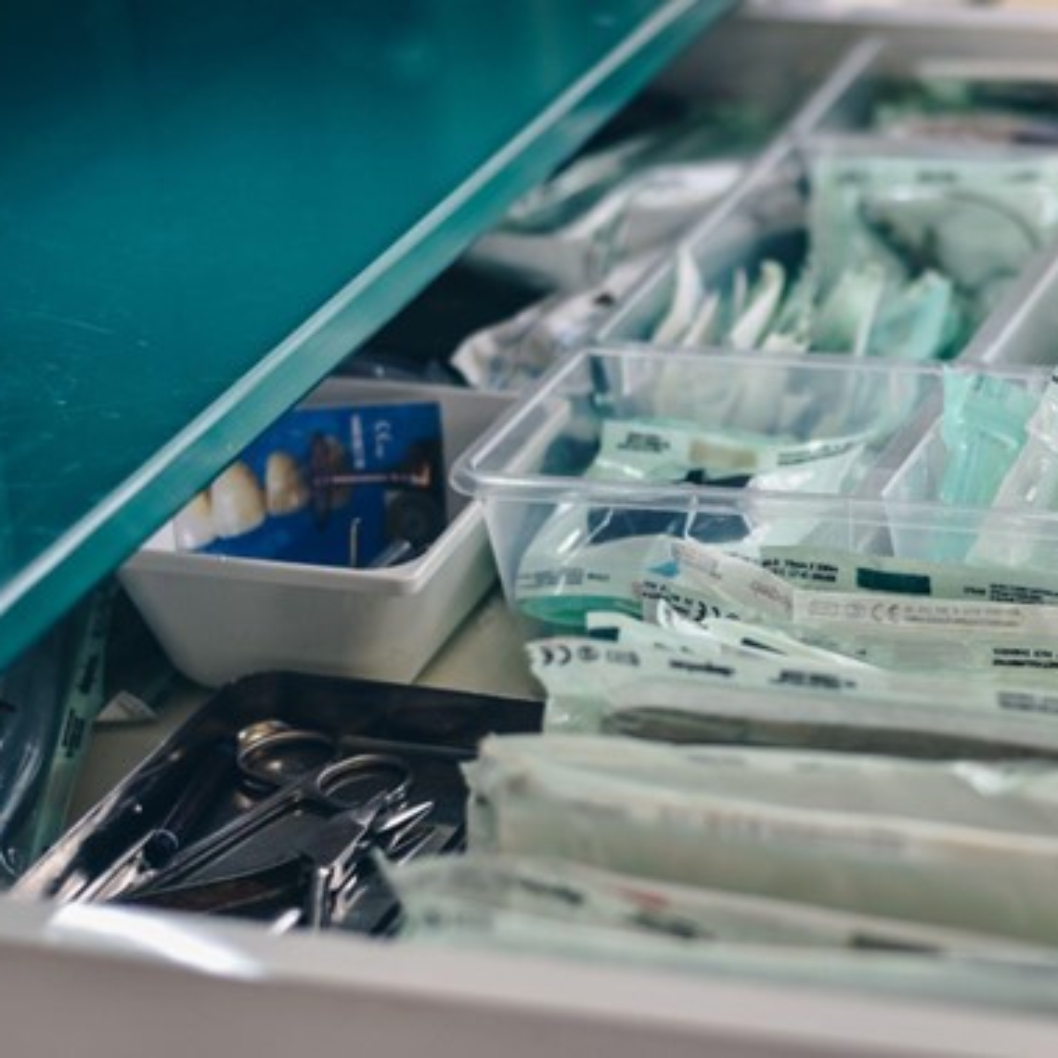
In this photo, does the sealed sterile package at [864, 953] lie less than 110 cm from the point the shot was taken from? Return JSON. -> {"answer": true}
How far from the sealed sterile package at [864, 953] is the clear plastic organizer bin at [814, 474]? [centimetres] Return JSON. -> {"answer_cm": 25.5}
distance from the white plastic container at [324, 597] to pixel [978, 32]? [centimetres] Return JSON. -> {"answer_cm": 44.6}
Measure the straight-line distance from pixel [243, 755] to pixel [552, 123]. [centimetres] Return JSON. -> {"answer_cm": 25.6}
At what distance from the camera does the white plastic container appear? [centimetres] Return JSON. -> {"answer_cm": 96.7}
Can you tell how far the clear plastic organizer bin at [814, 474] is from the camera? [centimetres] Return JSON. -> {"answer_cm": 102.1}
